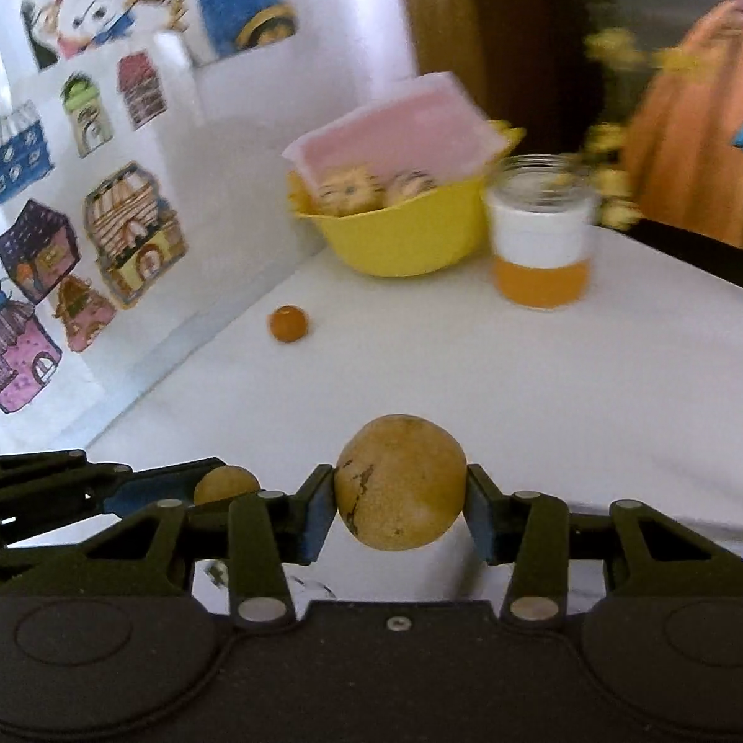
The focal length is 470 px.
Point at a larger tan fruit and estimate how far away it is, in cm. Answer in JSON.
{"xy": [400, 483], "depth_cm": 12.4}
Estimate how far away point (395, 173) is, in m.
0.352
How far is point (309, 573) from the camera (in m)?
0.243
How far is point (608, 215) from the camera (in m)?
0.231
